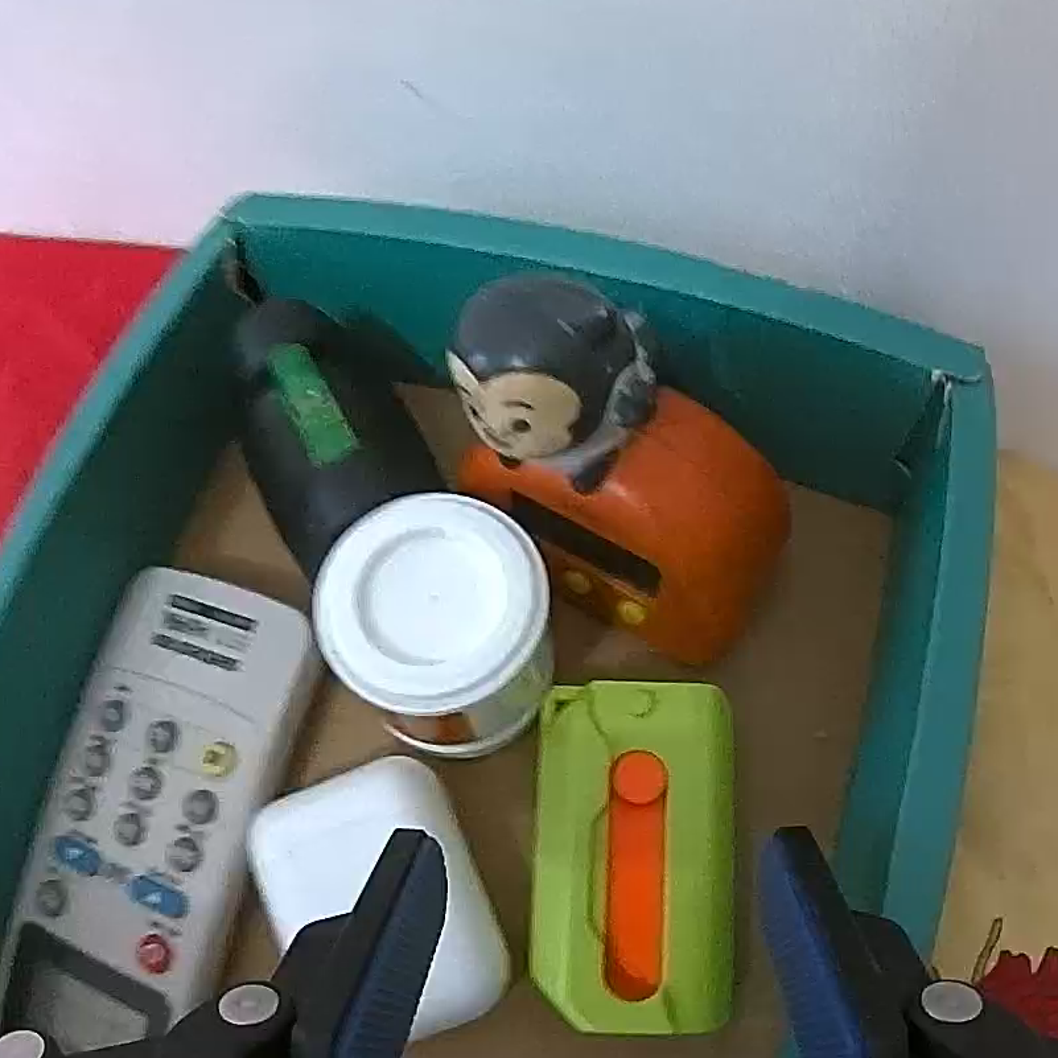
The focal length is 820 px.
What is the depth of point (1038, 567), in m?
0.195
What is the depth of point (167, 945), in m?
0.144
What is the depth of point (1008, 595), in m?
0.192
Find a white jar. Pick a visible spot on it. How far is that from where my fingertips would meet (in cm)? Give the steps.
Where the fingertips would meet: pixel (611, 863), depth ≈ 12.9 cm
White jar: pixel (432, 595), depth ≈ 13.9 cm
Forward = object depth - fingertip depth = 13.9 - 12.9 = 1.0 cm
Right of the fingertips ≈ -3.1 cm
Down from the fingertips ≈ -4.4 cm
Straight-line distance = √(forward² + right² + down²) = √(1.0² + (-3.1)² + (-4.4)²) = 5.5 cm
